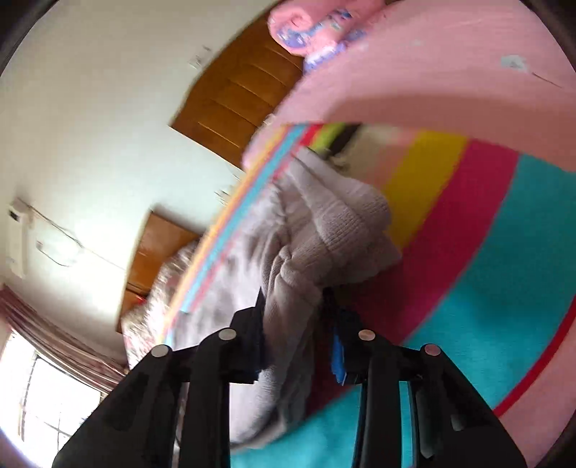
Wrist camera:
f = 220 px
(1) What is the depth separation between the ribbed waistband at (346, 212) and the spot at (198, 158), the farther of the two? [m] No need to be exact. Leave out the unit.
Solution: 1.3
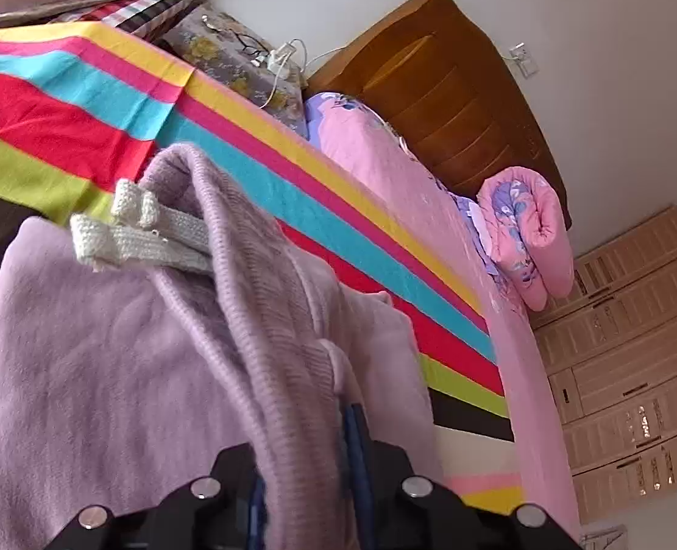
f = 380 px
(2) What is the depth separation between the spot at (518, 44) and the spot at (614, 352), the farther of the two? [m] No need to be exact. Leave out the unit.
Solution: 0.8
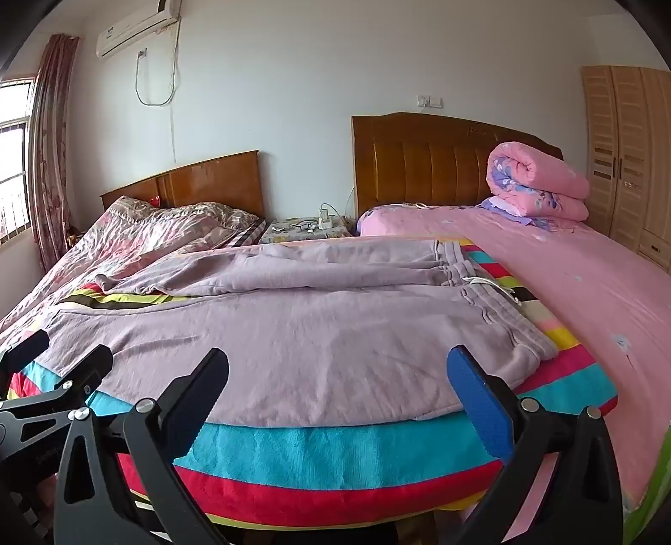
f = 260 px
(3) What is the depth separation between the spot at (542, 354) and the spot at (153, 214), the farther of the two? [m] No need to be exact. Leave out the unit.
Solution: 1.2
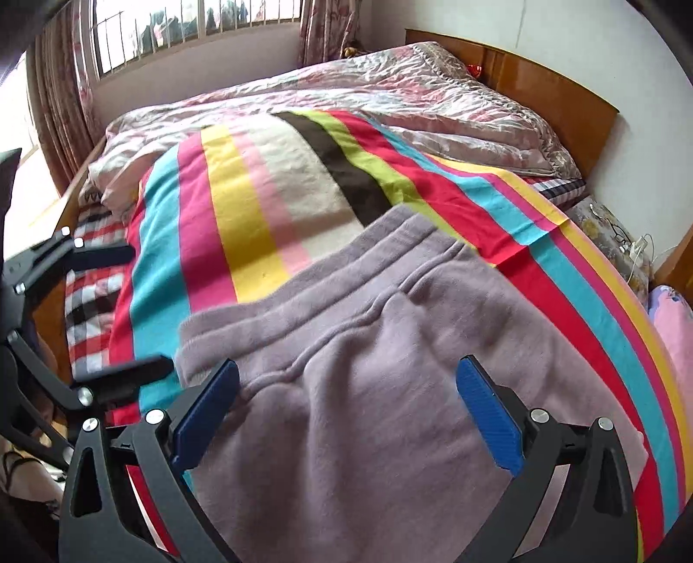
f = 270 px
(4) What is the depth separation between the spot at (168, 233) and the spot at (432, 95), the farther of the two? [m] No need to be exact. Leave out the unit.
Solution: 0.8
